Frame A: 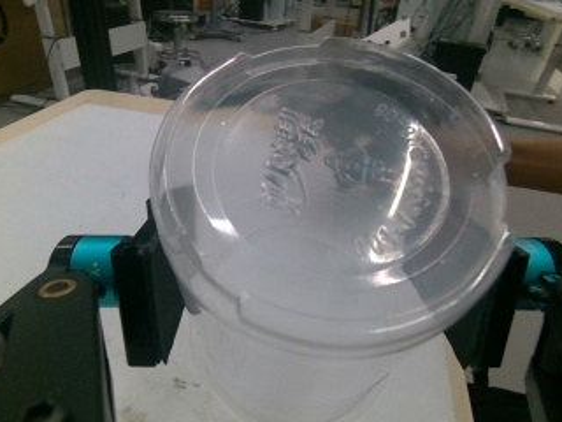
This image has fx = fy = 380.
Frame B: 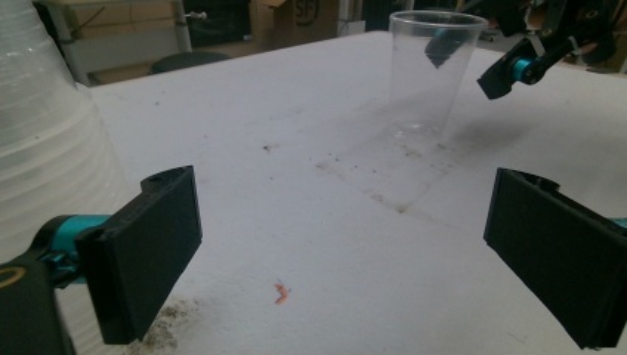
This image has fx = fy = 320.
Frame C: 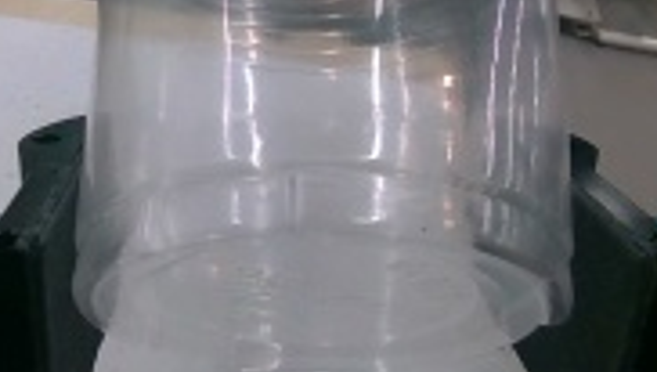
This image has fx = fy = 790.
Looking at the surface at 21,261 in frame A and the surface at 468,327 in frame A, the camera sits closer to the surface at 468,327 in frame A.
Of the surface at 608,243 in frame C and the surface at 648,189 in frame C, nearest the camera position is the surface at 608,243 in frame C.
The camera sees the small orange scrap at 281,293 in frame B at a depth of 15.0 cm.
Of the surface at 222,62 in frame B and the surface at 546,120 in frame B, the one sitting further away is the surface at 222,62 in frame B.
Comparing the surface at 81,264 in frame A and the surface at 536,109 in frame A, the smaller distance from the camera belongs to the surface at 81,264 in frame A.
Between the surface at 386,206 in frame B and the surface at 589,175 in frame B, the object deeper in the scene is the surface at 589,175 in frame B.
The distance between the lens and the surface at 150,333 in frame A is 8.2 cm.
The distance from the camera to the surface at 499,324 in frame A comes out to 8.4 cm.
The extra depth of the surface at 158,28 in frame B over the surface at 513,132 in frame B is 140.0 cm.
